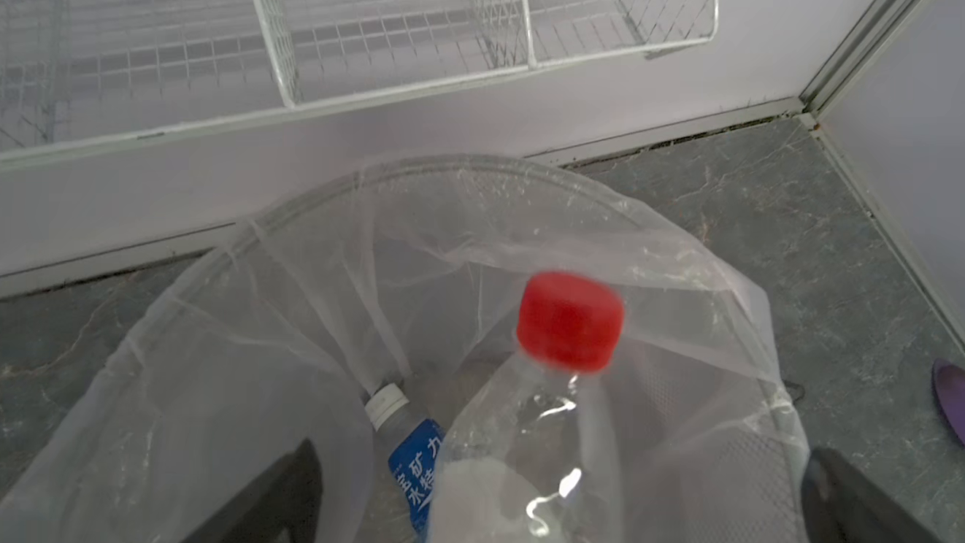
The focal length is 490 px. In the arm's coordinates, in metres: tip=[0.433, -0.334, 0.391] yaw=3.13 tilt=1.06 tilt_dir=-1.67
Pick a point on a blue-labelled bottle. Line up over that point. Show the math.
Blue-labelled bottle: at (414, 460)
Where the gripper would land: (476, 542)
Gap right in the picture ≈ -0.052 m
Gap up in the picture ≈ 0.045 m
Picture right, in the arm's axes = (cos(yaw), sin(yaw)) = (cos(3.13), sin(3.13)) = (-1.000, 0.012)
Picture up, in the arm's axes = (-sin(yaw), cos(yaw)) = (-0.012, -1.000)
Move = gap right · picture right + gap up · picture up = -0.052 · (-1.000, 0.012) + 0.045 · (-0.012, -1.000) = (0.051, -0.046) m
Target = tip + move = (0.433, -0.334) + (0.051, -0.046) = (0.484, -0.380) m
Distance to move = √(0.051² + (-0.046)²) = 0.069 m
Lined up to begin with (within 0.02 m)? 0.069 ≥ 0.02, so no
